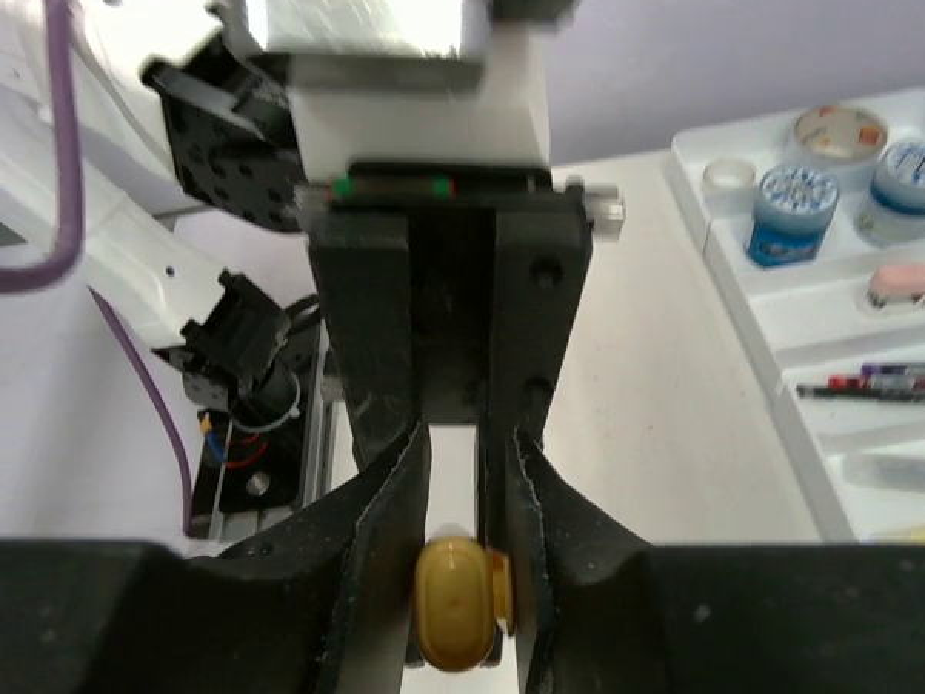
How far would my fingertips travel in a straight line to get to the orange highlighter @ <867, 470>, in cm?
40.0
